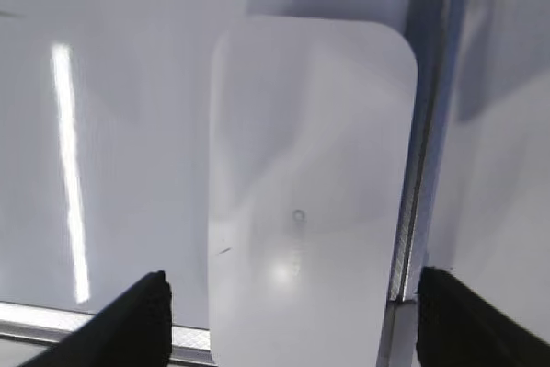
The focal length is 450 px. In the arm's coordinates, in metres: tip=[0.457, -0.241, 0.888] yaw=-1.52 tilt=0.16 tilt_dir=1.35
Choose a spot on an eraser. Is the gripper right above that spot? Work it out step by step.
Eraser: at (308, 202)
Going straight down, the gripper lands at: (303, 252)
Offset right in the picture ≈ 0.001 m
Offset up in the picture ≈ 0.017 m
Picture right, in the arm's axes = (cos(yaw), sin(yaw)) = (cos(-1.52), sin(-1.52)) = (0.051, -0.999)
Picture up, in the arm's axes = (-sin(yaw), cos(yaw)) = (0.999, 0.051)
Move = offset right × picture right + offset up × picture up = 0.001 × (0.051, -0.999) + 0.017 × (0.999, 0.051) = (0.017, 0.000) m
Goal = tip + move = (0.457, -0.241) + (0.017, 0.000) = (0.474, -0.241) m
Length of the move = √(0.017² + 0.000²) = 0.017 m
Lined up (within 0.02 m)? 0.017 < 0.02, so yes
